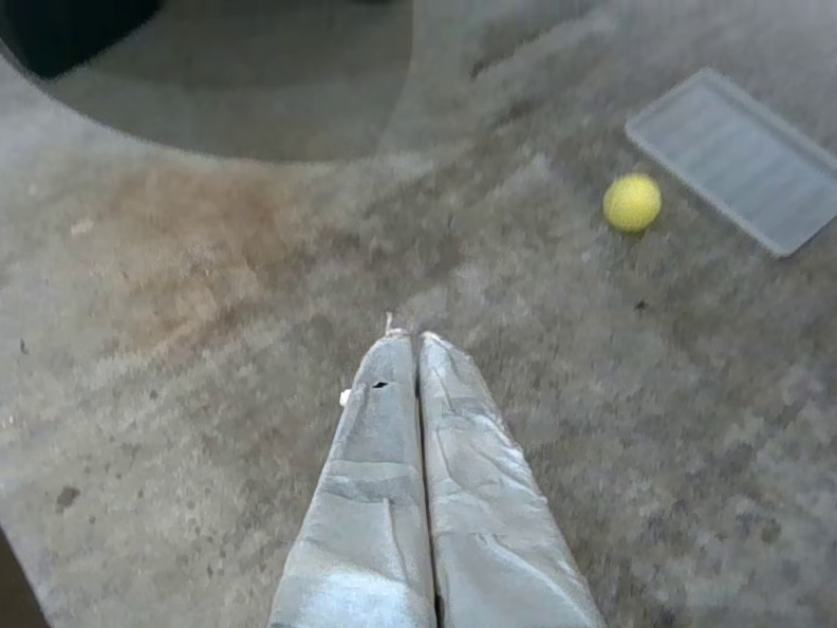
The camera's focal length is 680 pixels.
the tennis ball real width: 0.065 metres.
